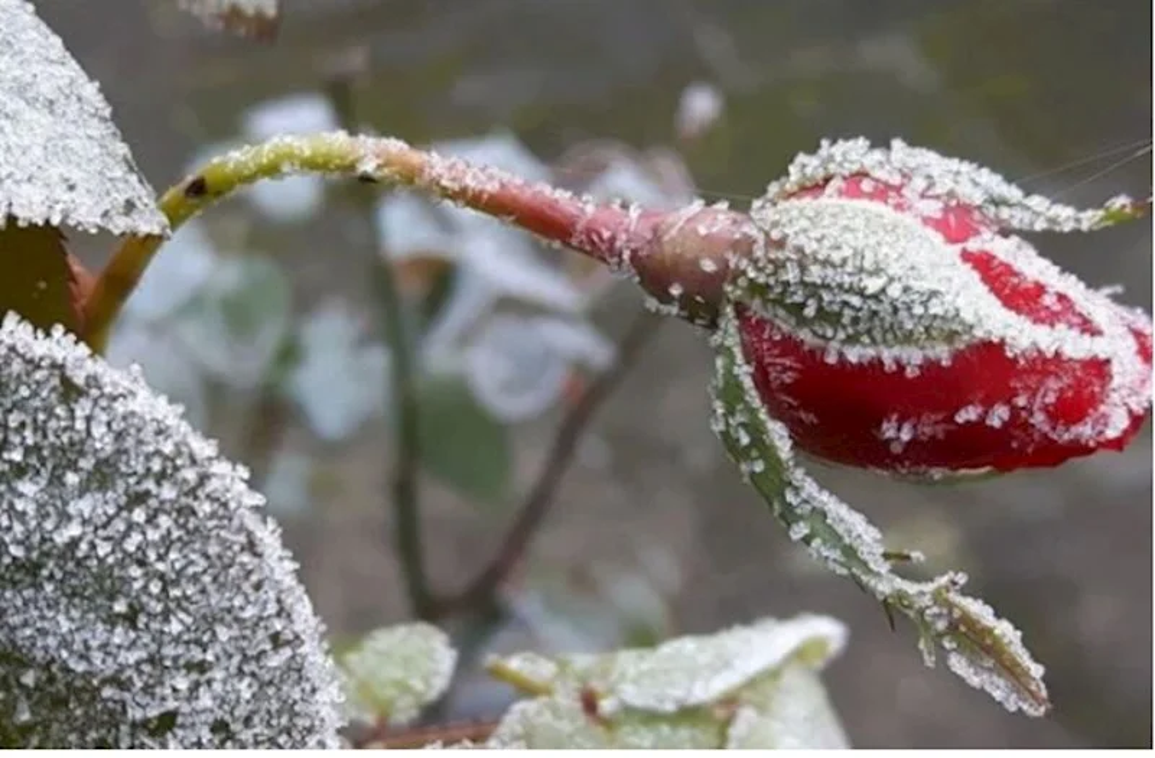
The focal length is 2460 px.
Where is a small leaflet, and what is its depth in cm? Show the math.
Pixel: (682, 693)
Opposite edges: (511, 708), (817, 679)
Size in pixels = sqrt((817 - 511)^2 + (708 - 679)^2) = 307 px
Real size ≈ 2.8 cm
Distance from the camera = focal length * real size / size in pixels = 2460 * 2.8 / 307 = 22.4 cm
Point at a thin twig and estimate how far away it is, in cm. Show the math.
Pixel: (400, 387)
Opposite edges: (344, 75), (426, 617)
Size in pixels = sqrt((426 - 344)^2 + (617 - 75)^2) = 548 px
Real size ≈ 7.4 cm
Distance from the camera = focal length * real size / size in pixels = 2460 * 7.4 / 548 = 33.2 cm
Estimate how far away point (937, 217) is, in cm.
17.7
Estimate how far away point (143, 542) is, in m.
0.17
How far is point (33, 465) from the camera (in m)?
0.17
